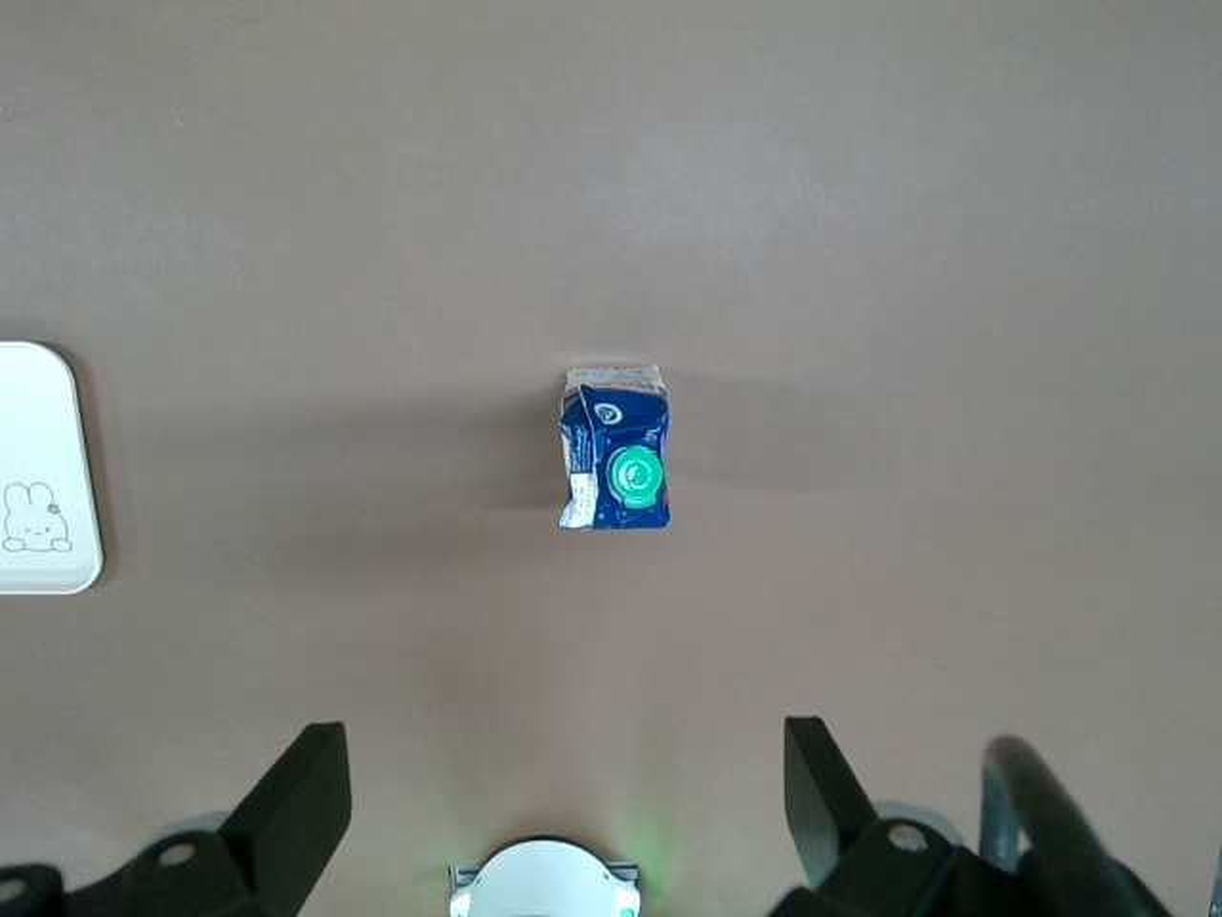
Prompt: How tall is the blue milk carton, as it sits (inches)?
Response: 8.0

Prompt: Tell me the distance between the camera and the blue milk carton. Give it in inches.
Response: 17.3

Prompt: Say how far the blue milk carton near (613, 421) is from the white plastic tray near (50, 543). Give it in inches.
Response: 21.5

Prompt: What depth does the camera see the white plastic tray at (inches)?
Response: 25.4

